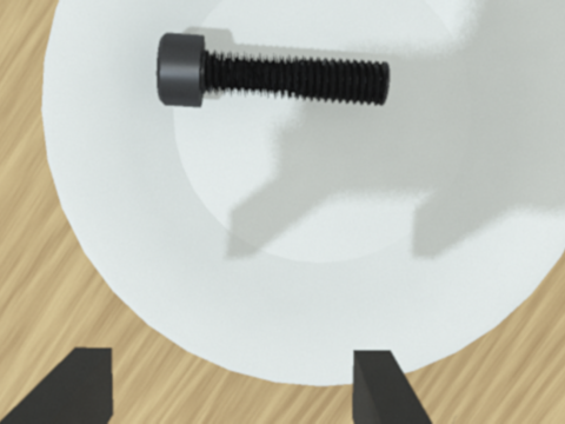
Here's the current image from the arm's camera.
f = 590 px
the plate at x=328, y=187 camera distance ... 228 mm
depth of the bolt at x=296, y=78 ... 202 mm
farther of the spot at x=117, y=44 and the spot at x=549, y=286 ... The spot at x=549, y=286
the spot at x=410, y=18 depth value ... 221 mm
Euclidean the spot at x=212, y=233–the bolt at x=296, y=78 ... 67 mm
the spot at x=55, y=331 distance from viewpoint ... 234 mm
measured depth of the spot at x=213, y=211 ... 227 mm
